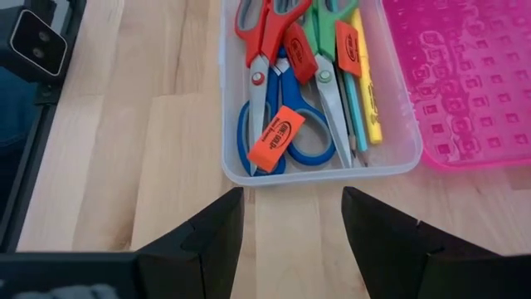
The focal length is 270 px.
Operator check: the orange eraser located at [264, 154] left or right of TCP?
It's left for the orange eraser located at [264, 154].
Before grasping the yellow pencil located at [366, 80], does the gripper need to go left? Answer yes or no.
No
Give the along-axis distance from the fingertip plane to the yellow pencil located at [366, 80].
About 130mm.
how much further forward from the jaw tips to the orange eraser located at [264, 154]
I'd say 79mm.
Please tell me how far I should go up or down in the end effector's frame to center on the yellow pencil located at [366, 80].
It's 33mm up in the gripper's frame.
